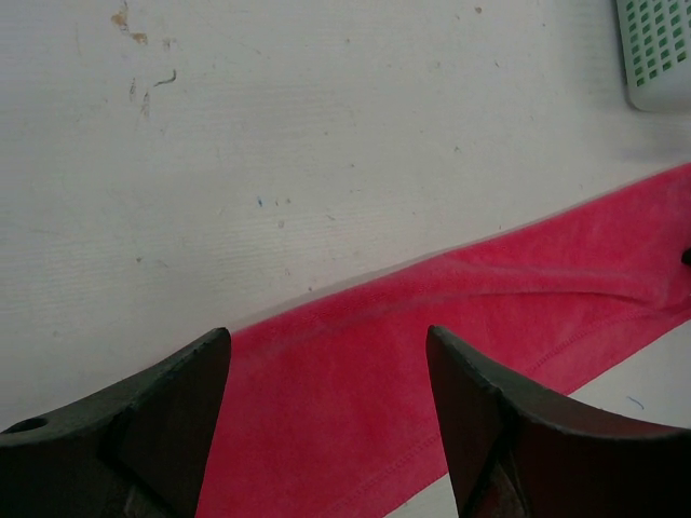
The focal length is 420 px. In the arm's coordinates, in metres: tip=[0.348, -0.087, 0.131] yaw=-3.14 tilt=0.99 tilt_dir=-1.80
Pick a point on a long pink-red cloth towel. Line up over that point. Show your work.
Long pink-red cloth towel: pixel (327, 432)
Spot straight below the gripper: (273, 322)
Error right in the image ≈ 0.035 m
Error up in the image ≈ -0.068 m
Image right, in the arm's axes = (cos(yaw), sin(yaw)) = (cos(-3.14), sin(-3.14)) = (-1.000, -0.002)
Image up, in the arm's axes = (-sin(yaw), cos(yaw)) = (0.002, -1.000)
Move = error right · image right + error up · image up = 0.035 · (-1.000, -0.002) + (-0.068) · (0.002, -1.000) = (-0.035, 0.068) m
New position = tip + move = (0.348, -0.087) + (-0.035, 0.068) = (0.313, -0.019) m
Length of the move = √((-0.035)² + 0.068²) = 0.076 m
Already lined up (within 0.02 m)? 0.076 ≥ 0.02, so no
